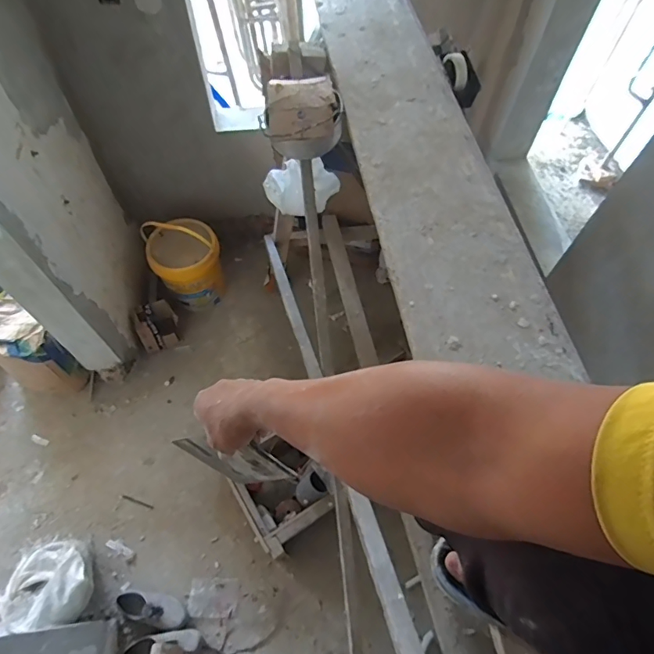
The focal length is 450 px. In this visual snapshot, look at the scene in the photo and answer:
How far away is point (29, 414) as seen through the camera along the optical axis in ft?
6.771

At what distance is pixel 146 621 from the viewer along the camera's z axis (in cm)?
165.1

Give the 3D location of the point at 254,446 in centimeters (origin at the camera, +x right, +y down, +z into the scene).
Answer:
(-8.2, 13.6, 51.5)

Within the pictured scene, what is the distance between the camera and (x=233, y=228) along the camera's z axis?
8.054ft

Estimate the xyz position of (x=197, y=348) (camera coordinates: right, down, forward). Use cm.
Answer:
(-63.7, 10.6, 222.7)

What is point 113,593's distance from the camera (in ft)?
5.598

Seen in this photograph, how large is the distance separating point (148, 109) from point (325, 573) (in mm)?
2018

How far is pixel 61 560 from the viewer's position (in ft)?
5.215

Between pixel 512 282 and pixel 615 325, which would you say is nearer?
pixel 512 282

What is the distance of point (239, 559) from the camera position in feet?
5.939

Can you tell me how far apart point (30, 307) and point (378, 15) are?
1.421 m

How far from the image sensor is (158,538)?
1.848m

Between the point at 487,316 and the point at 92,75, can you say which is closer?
the point at 487,316

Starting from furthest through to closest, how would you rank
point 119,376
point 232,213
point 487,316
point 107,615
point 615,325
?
point 232,213
point 119,376
point 107,615
point 615,325
point 487,316

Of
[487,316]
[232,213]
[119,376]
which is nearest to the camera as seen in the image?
[487,316]

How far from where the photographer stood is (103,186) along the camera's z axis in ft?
6.520

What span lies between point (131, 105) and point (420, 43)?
47.68 inches

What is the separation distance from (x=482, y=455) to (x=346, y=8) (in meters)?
1.469

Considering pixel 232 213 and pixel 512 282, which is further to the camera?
pixel 232 213

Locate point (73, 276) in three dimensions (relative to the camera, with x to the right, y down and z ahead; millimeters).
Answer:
(-892, -177, 1592)

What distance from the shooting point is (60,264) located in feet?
4.946

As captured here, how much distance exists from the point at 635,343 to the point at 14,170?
176.2 centimetres

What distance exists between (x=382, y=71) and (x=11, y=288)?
1290 millimetres
